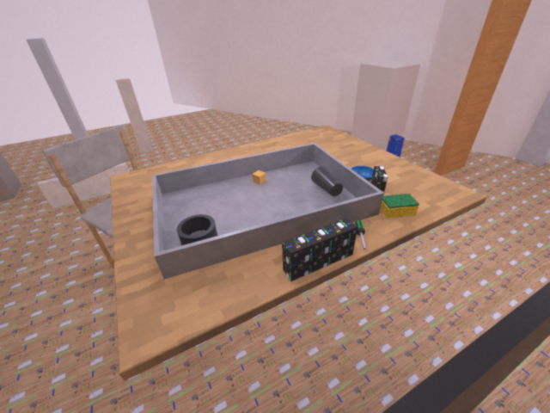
Input: Which is at a greater distance from the camera, the box seen at 379,178 or pixel 286,237?
Output: The box seen at 379,178.
Input: I want to know how far the cup seen at 326,181 is from the camera. Measure in mm.
Output: 842 mm.
Input: Find the depth of pixel 325,176. Measure in mm.
Output: 854 mm.
Input: Guess how far pixel 404,283 is from the lens. Measure in mm.
Output: 1612 mm.
Input: I want to know how far pixel 196,394 is from the camera. Measure in mm.
Output: 1180 mm.
Input: Pixel 70,291 — depth? Measure in mm.
Output: 1669 mm.
